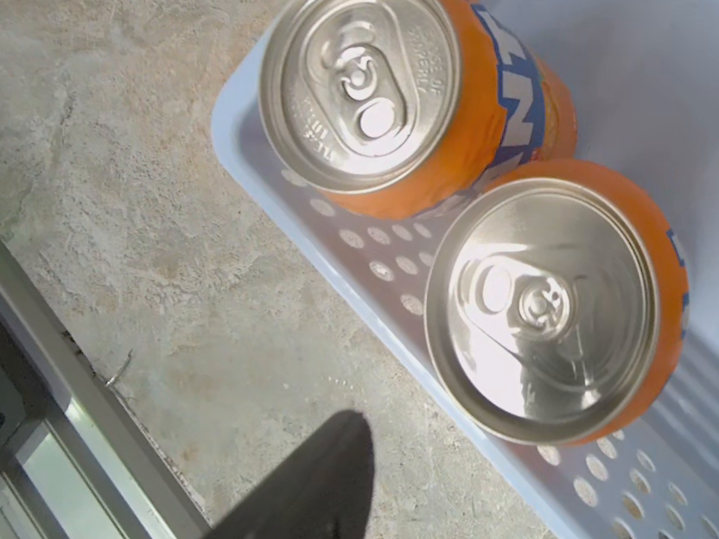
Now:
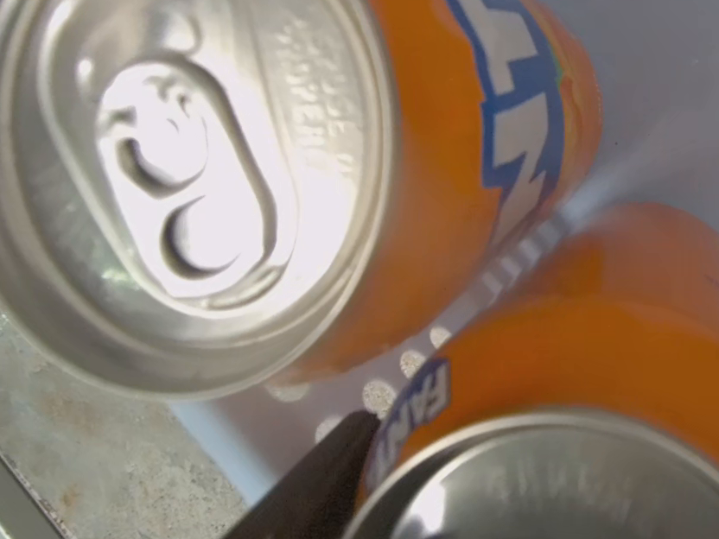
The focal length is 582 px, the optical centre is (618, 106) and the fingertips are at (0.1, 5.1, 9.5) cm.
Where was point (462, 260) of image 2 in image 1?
[489, 143]
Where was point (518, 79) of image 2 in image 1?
[514, 62]
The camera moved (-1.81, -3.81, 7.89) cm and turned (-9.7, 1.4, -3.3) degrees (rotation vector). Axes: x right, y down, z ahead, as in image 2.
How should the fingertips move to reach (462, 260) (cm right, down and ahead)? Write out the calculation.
Same point in image 1: (489, 143)
Lens distortion: small
Without the rotation = (489, 143) rotated by (9.7, -1.4, 3.3) degrees = (474, 36)
Disparity in y = 36 - 260 = -224 px
Pixels from centre = 36 - 106 = -70 px
Depth = (focal length * move down - pixels from centre * move ahead) / disparity = (582 * (-3.81) - (-70) * 7.89) / (-224) = (-2217.42 - (-552.3)) / (-224) = -1665.12 / (-224) = 7.4 cm
Right of the camera ~ -2.0 cm
Down from the camera ~ 1.8 cm
Offset = (right, down, depth) - fingertips = (-2.0, 1.8, 7.4) - (0.1, 5.1, 9.5) = (-2.1, -3.3, -2.1) cm
Between the fingers? no
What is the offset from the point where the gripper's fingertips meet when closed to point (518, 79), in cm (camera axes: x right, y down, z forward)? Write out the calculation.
Same point in image 1: (514, 62)
Lens distortion: small
Without the rotation = (514, 62) rotated by (9.7, -1.4, 3.3) degrees = (502, -46)
Disparity in y = -46 - 79 = -125 px
Pixels from centre = -46 - 106 = -152 px
Depth = (focal length * move down - pixels from centre * move ahead) / disparity = (582 * (-3.81) - (-152) * 7.89) / (-125) = (-2217.42 - (-1199.28)) / (-125) = -1018.14 / (-125) = 8.1 cm
Right of the camera = (x - centre x) * depth / focal length = (518 - 618) * 8.1 / 582 = -1.4 cm
Down from the camera = (y - centre y) * depth / focal length = (79 - 106) * 8.1 / 582 = -0.4 cm
Offset = (right, down, depth) - fingertips = (-1.4, -0.4, 8.1) - (0.1, 5.1, 9.5) = (-1.5, -5.5, -1.4) cm
Between the fingers? no
